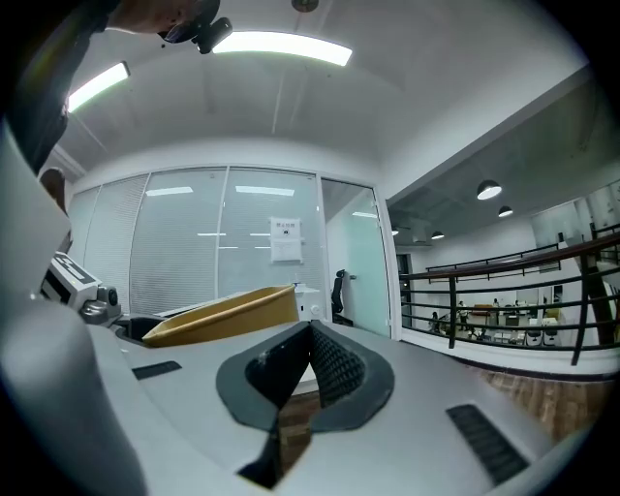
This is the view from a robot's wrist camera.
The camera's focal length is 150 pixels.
[INFO] farther of the point at (379,188) and the point at (305,213): point at (379,188)
[INFO] farther of the point at (305,294) and the point at (278,351): point at (305,294)
[INFO] farther of the point at (358,126) and the point at (267,133): point at (358,126)
[INFO] estimated 3D distance, the point at (278,351) to the point at (305,213) (metres): 1.61
[INFO] the point at (341,146) camera distance (metres): 2.00
